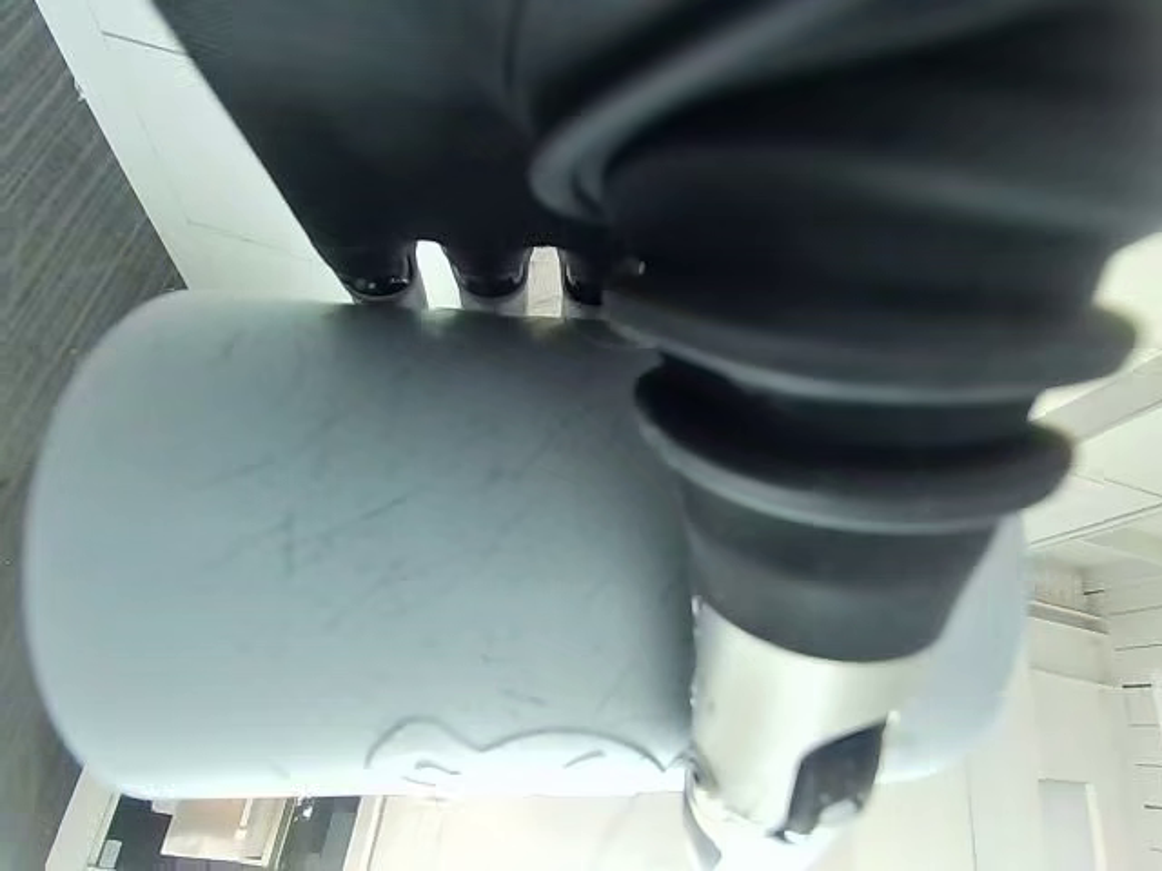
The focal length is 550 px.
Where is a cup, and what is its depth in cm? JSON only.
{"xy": [364, 545], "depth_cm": 7.5}
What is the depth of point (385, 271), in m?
0.093
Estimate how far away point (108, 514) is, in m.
0.074
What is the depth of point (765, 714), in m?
0.066
